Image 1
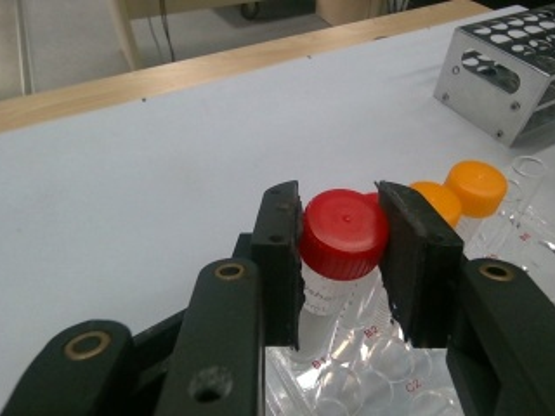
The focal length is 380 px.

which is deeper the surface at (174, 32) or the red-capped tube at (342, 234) It would be the surface at (174, 32).
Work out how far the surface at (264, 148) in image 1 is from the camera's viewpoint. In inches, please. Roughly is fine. I'd estimate 13 inches.
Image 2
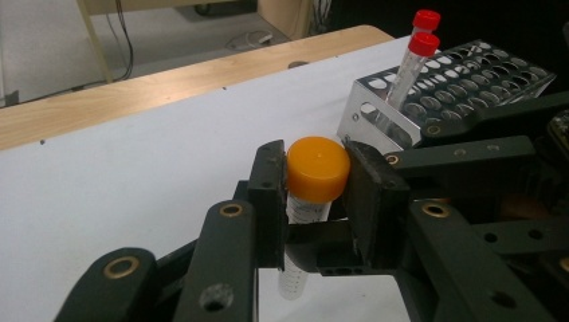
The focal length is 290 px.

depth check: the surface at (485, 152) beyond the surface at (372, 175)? Yes.
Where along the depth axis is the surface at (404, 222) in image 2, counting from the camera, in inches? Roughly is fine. 3 inches.
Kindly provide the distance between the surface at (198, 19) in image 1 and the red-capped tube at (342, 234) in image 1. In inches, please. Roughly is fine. The distance is about 98 inches.
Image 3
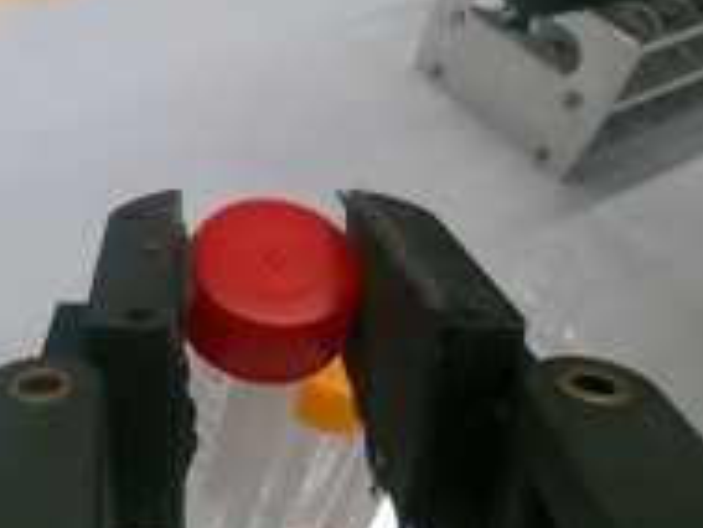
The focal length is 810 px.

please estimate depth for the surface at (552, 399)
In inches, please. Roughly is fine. 3 inches or so.
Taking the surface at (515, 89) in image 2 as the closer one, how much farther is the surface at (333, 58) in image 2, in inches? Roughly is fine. By about 6 inches.
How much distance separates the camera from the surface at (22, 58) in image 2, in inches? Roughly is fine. It's 61 inches away.
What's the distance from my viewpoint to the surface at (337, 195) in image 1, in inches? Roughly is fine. It's 4 inches away.
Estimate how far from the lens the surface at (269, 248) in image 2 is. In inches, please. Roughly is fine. Its depth is about 3 inches.
